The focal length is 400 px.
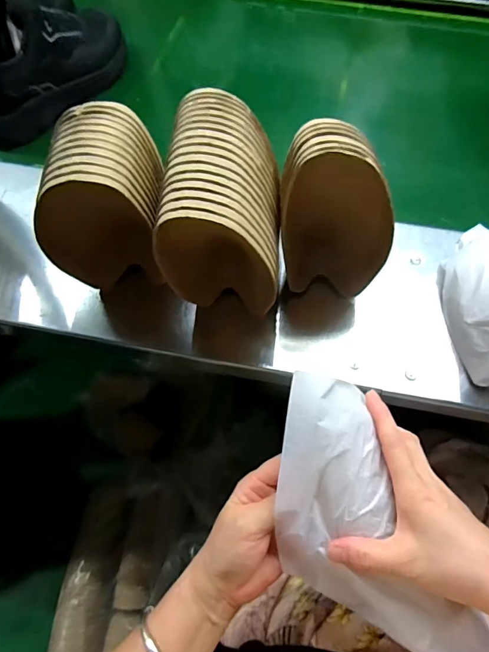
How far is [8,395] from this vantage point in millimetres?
1184

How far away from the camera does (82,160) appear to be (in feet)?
1.117

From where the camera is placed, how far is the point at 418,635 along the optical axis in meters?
0.273

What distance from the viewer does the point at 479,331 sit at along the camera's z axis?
0.400 meters

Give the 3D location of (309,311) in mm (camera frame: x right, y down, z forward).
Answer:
(84, -17, 504)

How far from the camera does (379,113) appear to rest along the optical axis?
642 mm

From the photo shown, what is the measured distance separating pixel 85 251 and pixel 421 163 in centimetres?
50.3

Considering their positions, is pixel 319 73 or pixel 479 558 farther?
pixel 319 73

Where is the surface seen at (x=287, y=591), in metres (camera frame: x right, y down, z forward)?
(0.045, 0.269, 0.401)

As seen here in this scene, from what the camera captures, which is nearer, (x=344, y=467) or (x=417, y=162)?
(x=344, y=467)

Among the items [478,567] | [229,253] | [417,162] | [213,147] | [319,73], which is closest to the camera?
[478,567]

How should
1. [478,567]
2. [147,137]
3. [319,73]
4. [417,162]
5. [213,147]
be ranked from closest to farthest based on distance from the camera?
[478,567], [213,147], [147,137], [417,162], [319,73]

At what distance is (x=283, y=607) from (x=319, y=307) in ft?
1.058

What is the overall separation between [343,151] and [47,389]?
110.1cm

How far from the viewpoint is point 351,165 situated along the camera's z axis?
0.334 m

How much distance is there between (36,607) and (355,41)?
1.424 meters

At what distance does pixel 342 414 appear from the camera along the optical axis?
29.2 cm

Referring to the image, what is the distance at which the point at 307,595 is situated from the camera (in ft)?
1.270

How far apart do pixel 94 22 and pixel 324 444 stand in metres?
0.743

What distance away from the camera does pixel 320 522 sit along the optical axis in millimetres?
292

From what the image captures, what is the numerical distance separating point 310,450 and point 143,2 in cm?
100.4

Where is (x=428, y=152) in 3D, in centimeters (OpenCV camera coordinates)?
(29.3, -27.3, 61.4)

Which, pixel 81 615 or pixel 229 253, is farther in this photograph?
pixel 81 615
